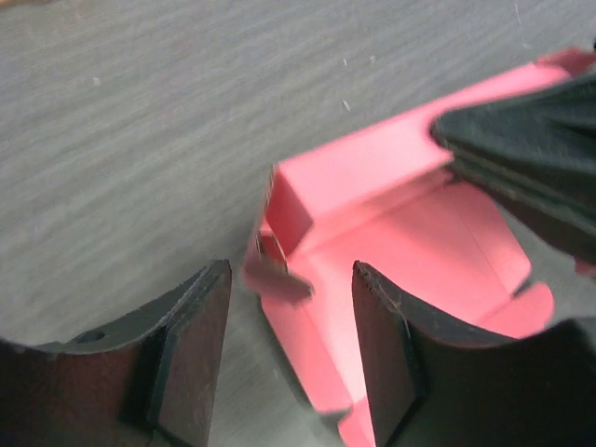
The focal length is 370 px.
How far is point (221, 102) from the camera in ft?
0.704

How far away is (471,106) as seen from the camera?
128mm

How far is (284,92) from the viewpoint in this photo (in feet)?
0.744

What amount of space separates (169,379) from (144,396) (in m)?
0.012

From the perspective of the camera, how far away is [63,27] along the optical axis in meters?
0.205

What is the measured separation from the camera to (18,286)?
16.5cm

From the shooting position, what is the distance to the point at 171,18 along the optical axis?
0.224 m

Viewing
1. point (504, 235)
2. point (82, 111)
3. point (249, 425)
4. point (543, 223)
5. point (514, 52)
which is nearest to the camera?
point (543, 223)

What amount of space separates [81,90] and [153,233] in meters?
0.090

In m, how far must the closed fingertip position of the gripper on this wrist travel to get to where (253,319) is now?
0.050

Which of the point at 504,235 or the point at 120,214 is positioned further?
the point at 504,235

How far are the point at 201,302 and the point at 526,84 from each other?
5.94 inches

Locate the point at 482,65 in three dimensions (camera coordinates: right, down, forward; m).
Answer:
(0.139, -0.121, 0.274)

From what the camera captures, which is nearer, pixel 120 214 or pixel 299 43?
pixel 120 214

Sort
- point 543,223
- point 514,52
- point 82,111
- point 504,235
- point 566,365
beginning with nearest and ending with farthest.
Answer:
point 566,365
point 543,223
point 82,111
point 504,235
point 514,52

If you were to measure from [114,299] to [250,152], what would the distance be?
0.344 ft

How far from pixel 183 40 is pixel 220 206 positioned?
109mm

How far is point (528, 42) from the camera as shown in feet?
0.964

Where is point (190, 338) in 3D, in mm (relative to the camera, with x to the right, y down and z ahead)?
(-28, 29, 93)

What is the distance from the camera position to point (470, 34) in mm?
281

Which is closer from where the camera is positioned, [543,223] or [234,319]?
[543,223]

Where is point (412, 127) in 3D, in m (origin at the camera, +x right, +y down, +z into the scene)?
(0.040, -0.035, 0.129)

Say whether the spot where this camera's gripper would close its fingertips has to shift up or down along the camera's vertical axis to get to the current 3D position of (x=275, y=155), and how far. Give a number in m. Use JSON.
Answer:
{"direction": "up", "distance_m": 0.059}

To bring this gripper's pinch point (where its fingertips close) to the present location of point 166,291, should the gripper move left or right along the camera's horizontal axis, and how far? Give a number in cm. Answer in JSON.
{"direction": "left", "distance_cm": 6.2}

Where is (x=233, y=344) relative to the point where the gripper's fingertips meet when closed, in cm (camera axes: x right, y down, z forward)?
(-2.9, 4.0, 2.9)

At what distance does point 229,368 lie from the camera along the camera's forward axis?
0.175 m

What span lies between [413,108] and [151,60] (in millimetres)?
169
